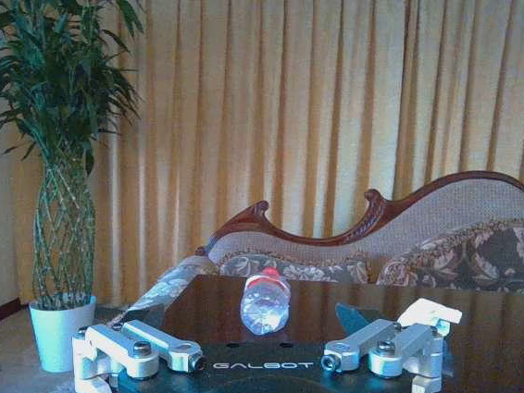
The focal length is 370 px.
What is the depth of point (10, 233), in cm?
261.1
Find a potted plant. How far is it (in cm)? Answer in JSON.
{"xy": [47, 60], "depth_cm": 166.2}
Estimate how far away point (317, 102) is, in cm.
233.3
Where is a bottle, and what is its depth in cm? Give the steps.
Location: (267, 291)
Edges: (241, 301), (289, 301)
Size in pixels = 289 - 241 = 48 px
True size ~ 6.7 cm
Depth = focal length * true size / size in pixels = 370 * 6.7 / 48 = 51.6 cm
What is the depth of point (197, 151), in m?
2.458
